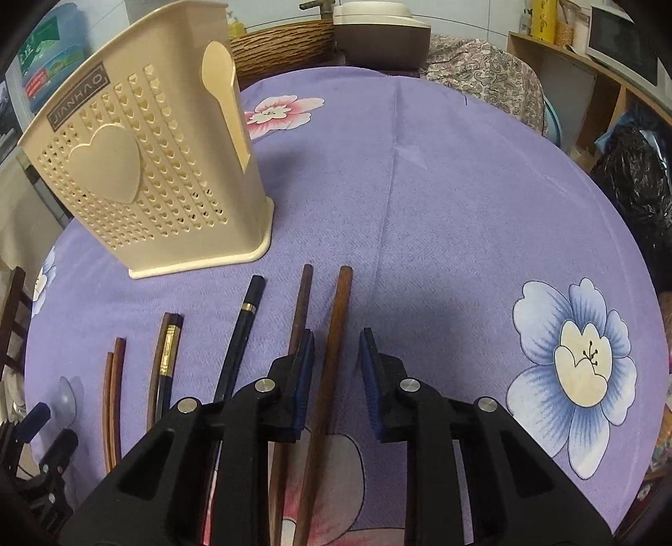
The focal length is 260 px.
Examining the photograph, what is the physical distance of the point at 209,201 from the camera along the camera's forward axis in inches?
4.78

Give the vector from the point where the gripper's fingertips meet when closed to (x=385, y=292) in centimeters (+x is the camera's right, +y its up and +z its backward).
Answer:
(2.6, 2.4, -1.3)

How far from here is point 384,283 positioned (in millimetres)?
145

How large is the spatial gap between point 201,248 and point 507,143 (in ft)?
1.07

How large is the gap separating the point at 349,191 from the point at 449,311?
115 mm

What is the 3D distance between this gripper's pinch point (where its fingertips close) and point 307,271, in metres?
0.05

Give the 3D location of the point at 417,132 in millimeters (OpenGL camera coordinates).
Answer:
(88, 150, -240)

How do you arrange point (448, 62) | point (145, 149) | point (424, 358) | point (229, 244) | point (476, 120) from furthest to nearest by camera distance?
point (448, 62), point (476, 120), point (229, 244), point (424, 358), point (145, 149)

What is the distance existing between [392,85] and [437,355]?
1.326 ft

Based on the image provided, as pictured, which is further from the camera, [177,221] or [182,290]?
[182,290]

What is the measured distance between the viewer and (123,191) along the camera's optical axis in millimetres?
99

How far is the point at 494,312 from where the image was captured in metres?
0.13

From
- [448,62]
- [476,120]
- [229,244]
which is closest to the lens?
[229,244]

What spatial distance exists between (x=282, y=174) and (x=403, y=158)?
10.9 cm

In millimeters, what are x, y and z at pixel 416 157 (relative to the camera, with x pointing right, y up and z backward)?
(74, 104, -213)

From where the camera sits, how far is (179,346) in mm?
133

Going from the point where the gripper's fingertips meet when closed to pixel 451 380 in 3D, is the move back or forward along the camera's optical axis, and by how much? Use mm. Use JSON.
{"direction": "back", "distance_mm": 18}

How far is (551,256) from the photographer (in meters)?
0.14

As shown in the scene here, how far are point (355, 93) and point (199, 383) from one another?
39.6cm

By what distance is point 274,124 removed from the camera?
283 mm

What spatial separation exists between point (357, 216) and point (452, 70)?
0.59 meters

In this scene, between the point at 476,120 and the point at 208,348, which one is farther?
the point at 476,120

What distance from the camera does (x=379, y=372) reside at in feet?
0.28

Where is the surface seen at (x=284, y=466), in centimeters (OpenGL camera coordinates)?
(-2.4, -9.2, -9.5)

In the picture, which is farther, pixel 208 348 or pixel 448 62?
pixel 448 62

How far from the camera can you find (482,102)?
0.980 ft

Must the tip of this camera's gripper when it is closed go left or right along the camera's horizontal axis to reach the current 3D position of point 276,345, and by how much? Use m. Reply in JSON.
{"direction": "left", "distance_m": 0.032}
